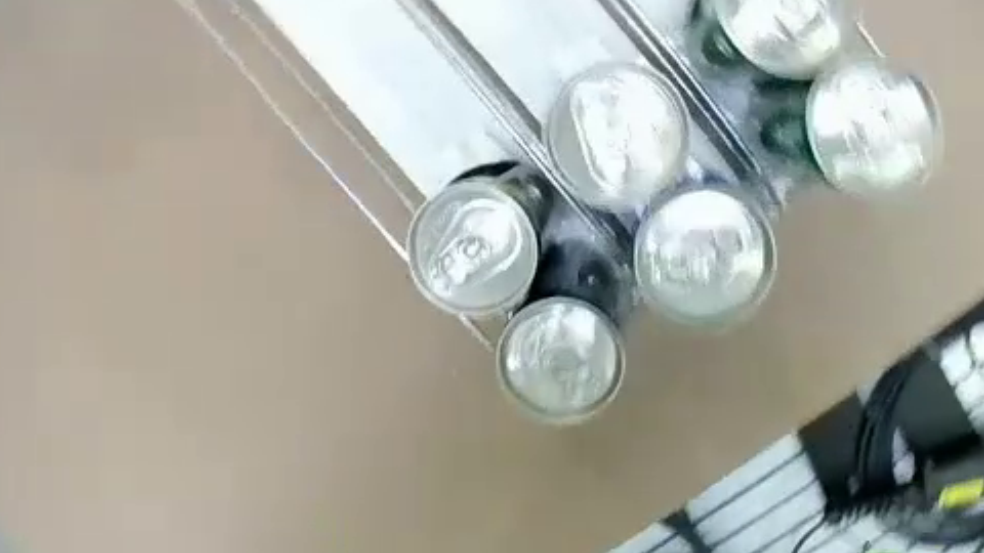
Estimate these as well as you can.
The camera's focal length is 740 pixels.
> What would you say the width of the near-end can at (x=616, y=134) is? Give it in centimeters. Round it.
roughly 5 centimeters
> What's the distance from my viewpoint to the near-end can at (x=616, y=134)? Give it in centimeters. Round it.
roughly 25 centimeters
